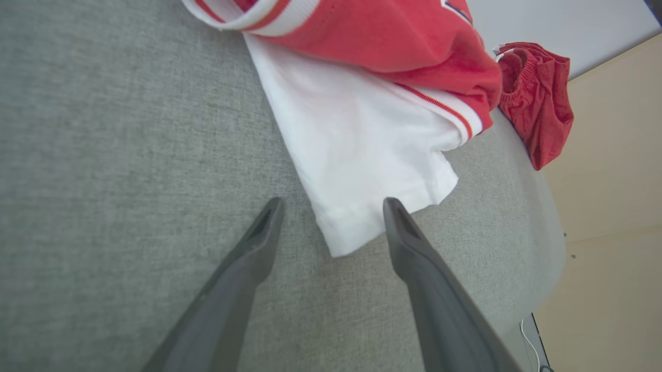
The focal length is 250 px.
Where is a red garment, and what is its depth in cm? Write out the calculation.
Position in the image: (534, 105)
Endpoints: (531, 43), (540, 169)
Apparent span = √((540 - 531)² + (169 - 43)²) = 126 px
Actual span ≈ 17.3 cm
Distance from the camera = focal length × actual span / apparent span = 250 × 17.3 / 126 = 34.3 cm
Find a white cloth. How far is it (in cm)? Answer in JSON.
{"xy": [366, 138], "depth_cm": 12.8}
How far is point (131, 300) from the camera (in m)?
0.064
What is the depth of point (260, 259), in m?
0.076
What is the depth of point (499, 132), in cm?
29.1
